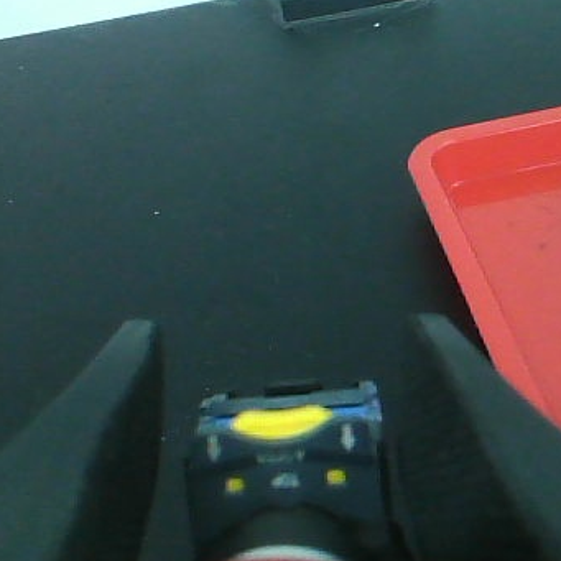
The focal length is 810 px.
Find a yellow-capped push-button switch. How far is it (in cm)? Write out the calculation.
Location: (278, 423)
Edges: (232, 428), (327, 419)
Span in the image = √((327 − 232)² + (428 − 419)²) = 95 px
Actual span ≈ 1.2 cm
Depth = focal length × actual span ÷ span in the image = 810 × 1.2 ÷ 95 = 10.2 cm
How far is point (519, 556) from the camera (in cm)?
7.3
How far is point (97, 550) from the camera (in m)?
0.08
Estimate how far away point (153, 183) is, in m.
0.60
